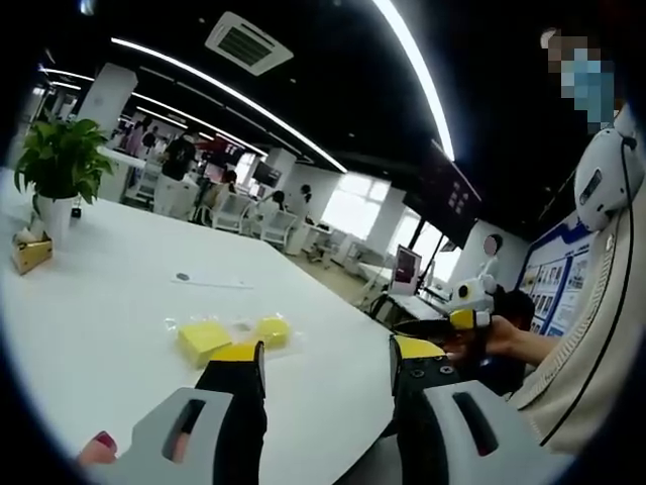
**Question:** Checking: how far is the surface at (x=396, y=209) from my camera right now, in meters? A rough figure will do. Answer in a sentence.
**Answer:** The range from the camera to the surface at (x=396, y=209) is 5.19 m.

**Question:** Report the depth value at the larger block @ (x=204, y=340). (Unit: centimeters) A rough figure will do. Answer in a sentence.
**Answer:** The camera is separated from the larger block @ (x=204, y=340) by 30 cm.

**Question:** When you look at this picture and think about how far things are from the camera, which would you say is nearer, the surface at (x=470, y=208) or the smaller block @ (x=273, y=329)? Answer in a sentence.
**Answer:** Comparing how far the surface at (x=470, y=208) and the smaller block @ (x=273, y=329) are from the camera, the nearer is the smaller block @ (x=273, y=329).

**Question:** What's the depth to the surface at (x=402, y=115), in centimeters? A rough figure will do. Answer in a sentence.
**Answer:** The range from the camera to the surface at (x=402, y=115) is 255 cm.

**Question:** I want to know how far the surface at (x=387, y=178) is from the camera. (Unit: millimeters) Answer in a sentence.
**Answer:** The range from the camera to the surface at (x=387, y=178) is 5452 mm.

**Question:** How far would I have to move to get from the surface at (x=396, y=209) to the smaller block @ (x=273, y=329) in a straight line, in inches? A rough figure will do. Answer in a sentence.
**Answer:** The surface at (x=396, y=209) and the smaller block @ (x=273, y=329) are 205 in apart.

